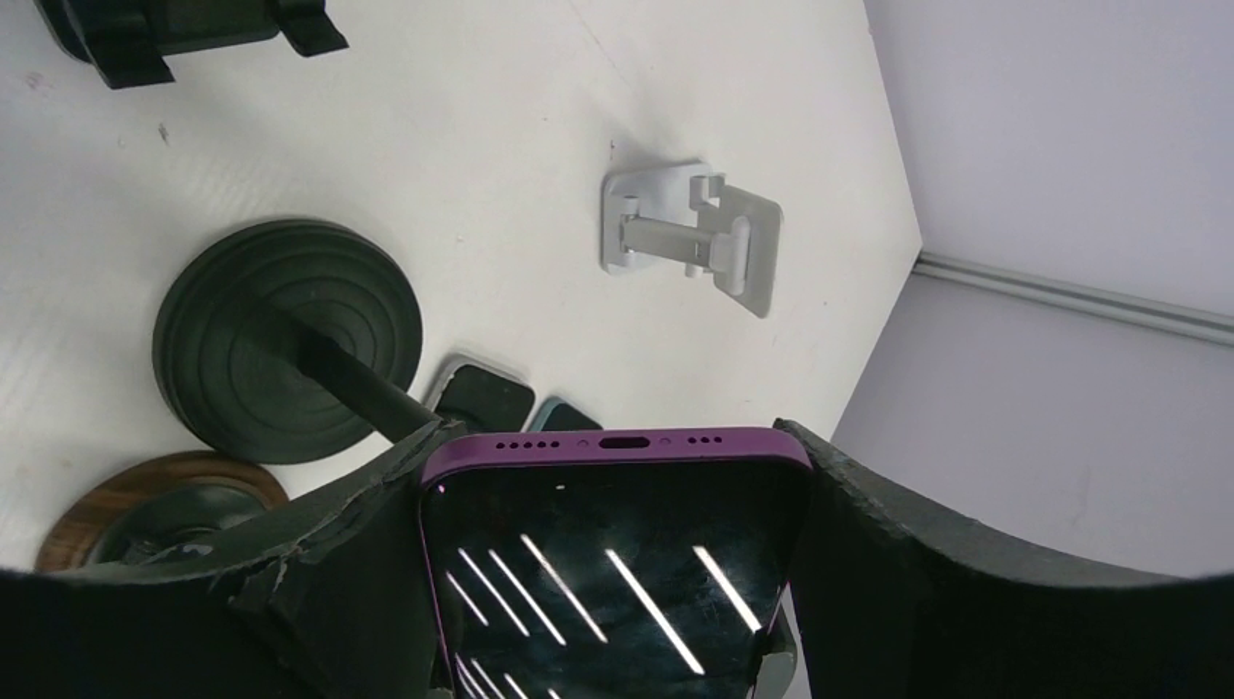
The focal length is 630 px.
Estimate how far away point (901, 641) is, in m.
0.078
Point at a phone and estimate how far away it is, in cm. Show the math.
Position in the image: (610, 538)
Endpoints: (427, 563), (789, 563)
Span in pixels = 789 - 427 = 362 px
Physical span ≈ 6.5 cm
Depth = focal length * physical span / span in pixels = 630 * 6.5 / 362 = 11.3 cm
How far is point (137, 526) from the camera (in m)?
0.247
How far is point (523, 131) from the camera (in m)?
0.342
